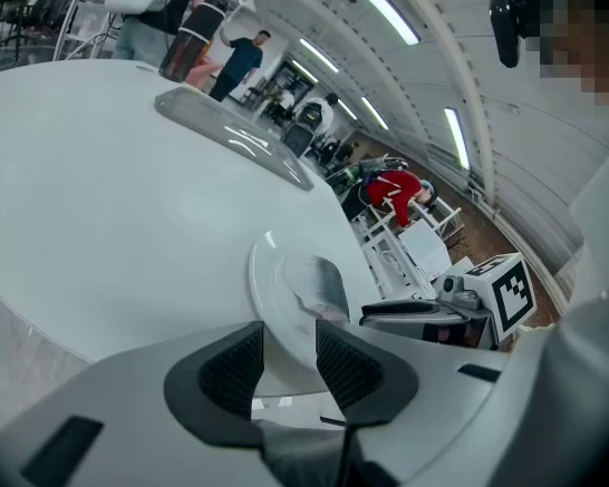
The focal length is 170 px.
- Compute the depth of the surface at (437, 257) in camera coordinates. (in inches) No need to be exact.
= 41
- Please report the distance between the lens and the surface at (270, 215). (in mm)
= 206
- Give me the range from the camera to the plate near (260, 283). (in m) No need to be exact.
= 0.13
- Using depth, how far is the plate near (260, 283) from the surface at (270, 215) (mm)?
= 104
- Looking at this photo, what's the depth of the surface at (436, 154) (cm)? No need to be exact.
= 319
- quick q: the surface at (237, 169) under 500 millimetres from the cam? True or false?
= true
